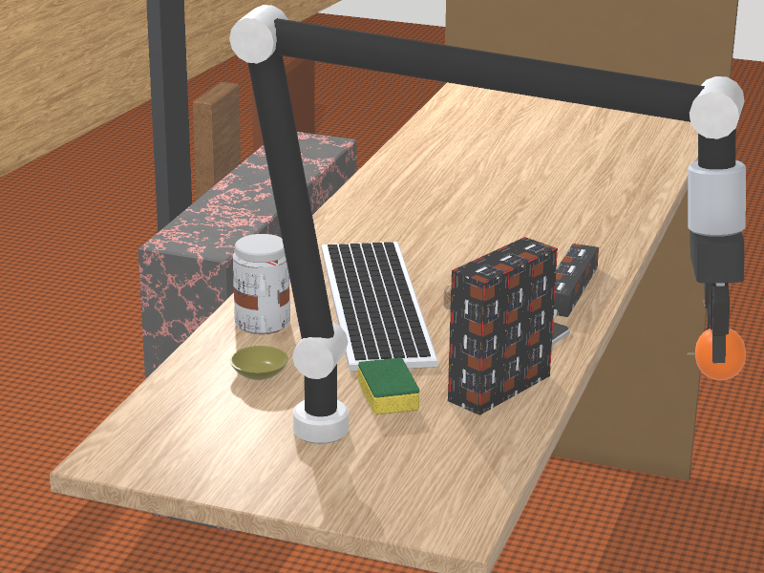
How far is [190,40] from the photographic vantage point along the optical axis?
645.7 centimetres

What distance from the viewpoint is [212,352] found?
2525 mm

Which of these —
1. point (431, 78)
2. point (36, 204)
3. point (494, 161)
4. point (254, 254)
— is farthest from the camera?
point (36, 204)

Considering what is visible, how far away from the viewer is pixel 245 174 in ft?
12.607

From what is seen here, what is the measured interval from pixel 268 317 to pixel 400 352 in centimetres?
21.6

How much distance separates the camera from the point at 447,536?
208.9 centimetres

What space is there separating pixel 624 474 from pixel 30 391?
1485 mm

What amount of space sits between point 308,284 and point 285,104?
0.790 feet

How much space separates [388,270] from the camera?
275.6 cm

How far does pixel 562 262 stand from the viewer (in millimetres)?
2742

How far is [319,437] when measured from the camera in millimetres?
2279

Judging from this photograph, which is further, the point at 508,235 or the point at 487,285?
the point at 508,235

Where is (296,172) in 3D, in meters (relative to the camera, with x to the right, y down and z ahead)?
(-0.108, -0.144, 2.153)

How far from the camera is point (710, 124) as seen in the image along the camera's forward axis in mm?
1983

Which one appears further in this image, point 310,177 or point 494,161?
point 310,177

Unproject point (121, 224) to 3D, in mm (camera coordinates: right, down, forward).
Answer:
(-798, -189, 5214)

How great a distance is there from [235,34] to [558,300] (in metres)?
0.792
